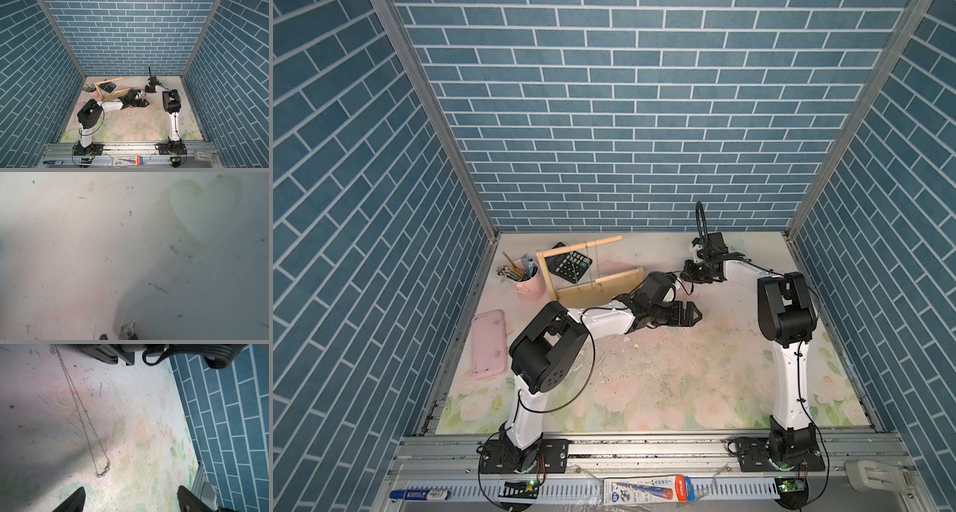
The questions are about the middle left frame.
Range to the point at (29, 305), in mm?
130 millimetres.
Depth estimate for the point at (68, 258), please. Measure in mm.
118 millimetres.
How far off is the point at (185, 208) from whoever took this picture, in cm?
9.5 centimetres.
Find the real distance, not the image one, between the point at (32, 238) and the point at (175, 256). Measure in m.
0.111 metres.
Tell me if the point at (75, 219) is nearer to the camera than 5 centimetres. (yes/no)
No.
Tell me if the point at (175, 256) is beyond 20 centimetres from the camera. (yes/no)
No.
